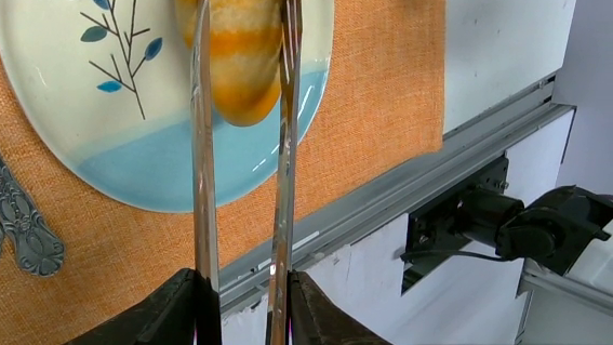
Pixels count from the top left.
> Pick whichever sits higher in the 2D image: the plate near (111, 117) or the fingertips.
The plate near (111, 117) is higher in the 2D image.
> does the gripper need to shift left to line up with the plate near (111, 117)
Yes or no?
yes
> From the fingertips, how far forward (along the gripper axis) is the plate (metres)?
Estimated 0.114 m.
